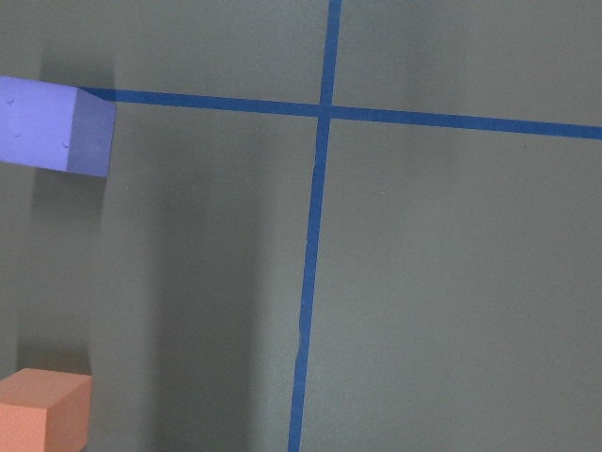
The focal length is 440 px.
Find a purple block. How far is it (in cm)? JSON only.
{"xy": [51, 124], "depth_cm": 30.7}
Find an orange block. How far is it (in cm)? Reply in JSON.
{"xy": [43, 410], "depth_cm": 31.2}
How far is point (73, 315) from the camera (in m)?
0.372
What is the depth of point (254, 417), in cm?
36.9
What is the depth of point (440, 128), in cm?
35.6
